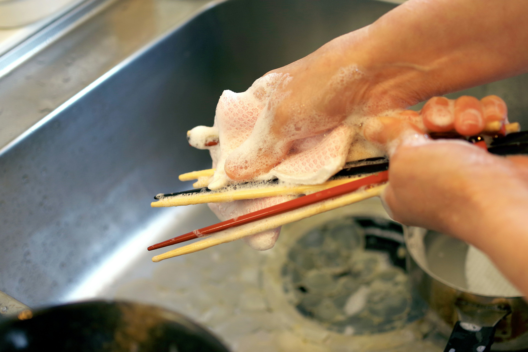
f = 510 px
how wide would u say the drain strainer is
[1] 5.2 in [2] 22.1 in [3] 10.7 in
[1]

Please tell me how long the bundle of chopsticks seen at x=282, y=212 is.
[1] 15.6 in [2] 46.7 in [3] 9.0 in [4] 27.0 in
[3]

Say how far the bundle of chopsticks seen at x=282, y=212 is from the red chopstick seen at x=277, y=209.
0.2 in

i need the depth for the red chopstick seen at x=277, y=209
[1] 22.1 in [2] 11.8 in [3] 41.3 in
[2]

